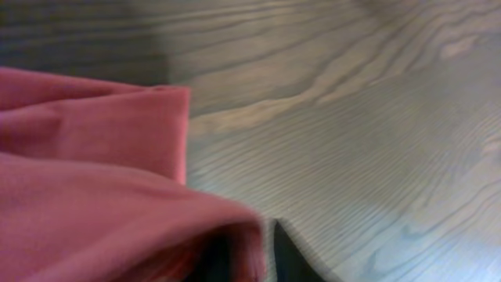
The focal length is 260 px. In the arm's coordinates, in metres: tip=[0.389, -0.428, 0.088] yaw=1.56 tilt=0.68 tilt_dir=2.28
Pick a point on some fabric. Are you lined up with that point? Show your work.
Fabric: pixel (105, 220)
Spot straight below the gripper: (199, 198)
Error right in the picture ≈ -0.046 m
Error up in the picture ≈ -0.004 m
Picture right, in the arm's axes = (cos(yaw), sin(yaw)) = (cos(1.56), sin(1.56)) = (0.011, 1.000)
Picture up, in the arm's axes = (-sin(yaw), cos(yaw)) = (-1.000, 0.011)
Move = error right · picture right + error up · picture up = -0.046 · (0.011, 1.000) + (-0.004) · (-1.000, 0.011) = (0.003, -0.046) m
Goal = tip + move = (0.389, -0.428) + (0.003, -0.046) = (0.392, -0.474) m
Distance to move = √(0.003² + (-0.046)²) = 0.046 m
Lined up (within 0.02 m)? 0.046 ≥ 0.02, so no
